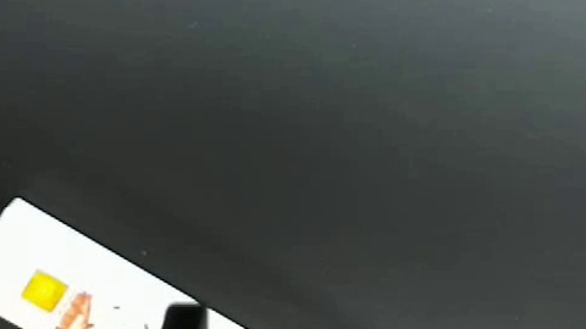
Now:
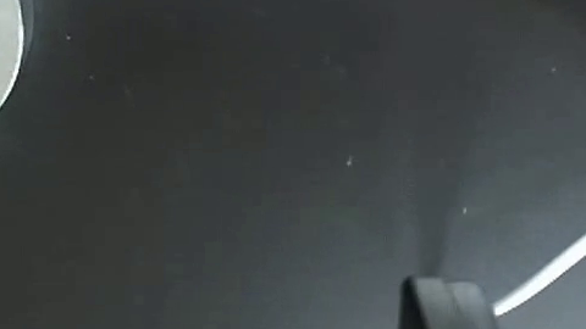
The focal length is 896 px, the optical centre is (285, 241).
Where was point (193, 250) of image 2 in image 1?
out of view
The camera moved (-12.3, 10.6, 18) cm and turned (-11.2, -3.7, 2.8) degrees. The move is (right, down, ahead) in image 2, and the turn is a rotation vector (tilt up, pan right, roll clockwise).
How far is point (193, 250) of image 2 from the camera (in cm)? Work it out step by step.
Same point in image 1: out of view, so can't triangulate
Estimated depth ~ 47.2 cm
